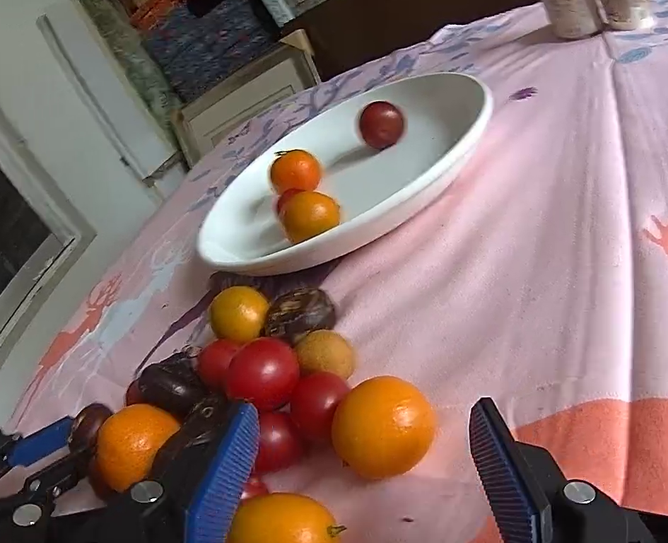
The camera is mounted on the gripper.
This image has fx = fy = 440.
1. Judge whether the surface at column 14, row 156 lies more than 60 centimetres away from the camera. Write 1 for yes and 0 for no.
1
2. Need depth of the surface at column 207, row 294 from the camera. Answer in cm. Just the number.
34.9
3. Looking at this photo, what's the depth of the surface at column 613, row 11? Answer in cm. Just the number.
33.2
